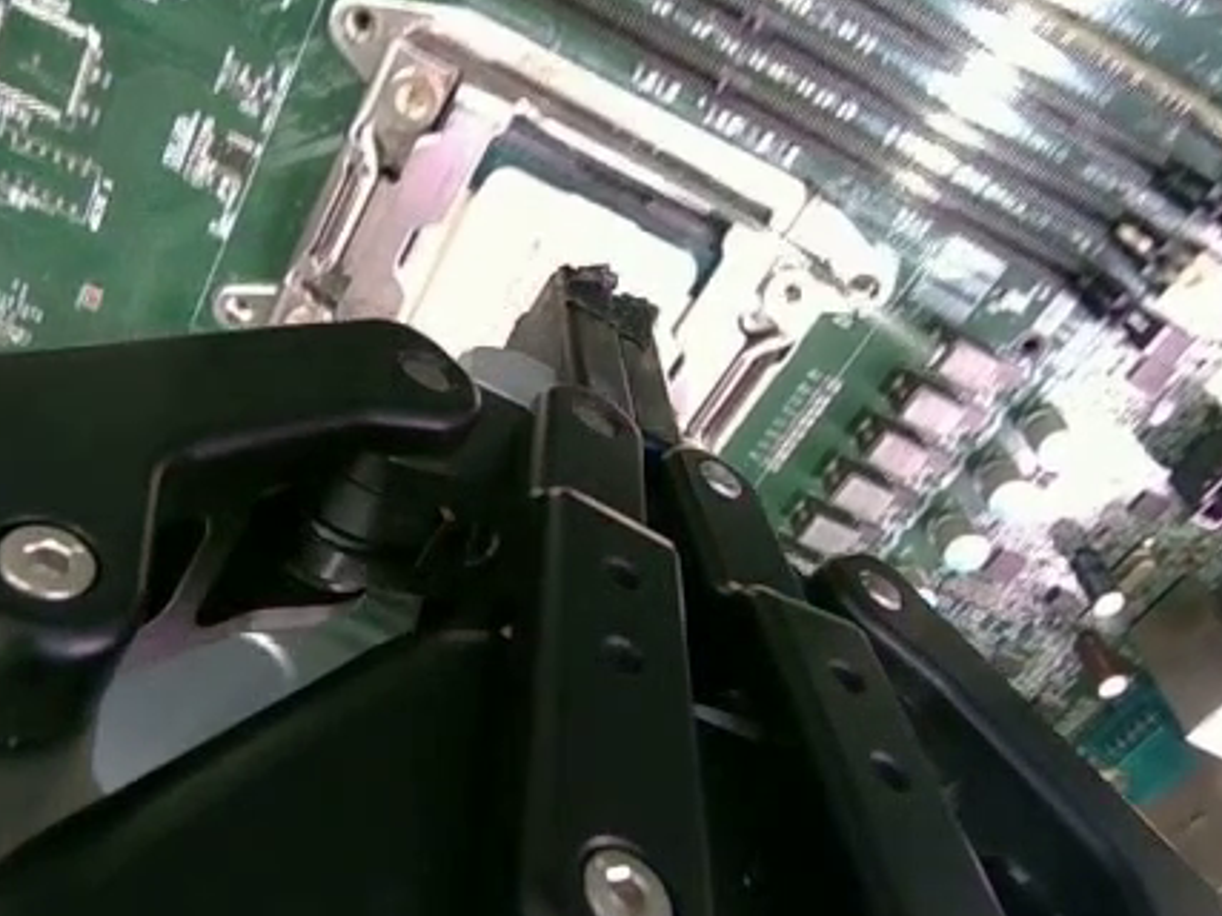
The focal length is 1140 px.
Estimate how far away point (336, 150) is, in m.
0.188
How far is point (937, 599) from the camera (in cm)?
22.5
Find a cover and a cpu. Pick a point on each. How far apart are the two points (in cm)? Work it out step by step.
Cover: at (422, 95), depth ~ 17.8 cm
Cpu: at (573, 221), depth ~ 18.3 cm
Gap across the image ~ 3.1 cm
Depth gap = 18.3 - 17.8 = 0.5 cm
Straight-line distance = sqrt(gap across the image**2 + depth gap**2) = sqrt(3.1**2 + 0.5**2) = 3.1 cm
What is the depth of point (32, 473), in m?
0.079
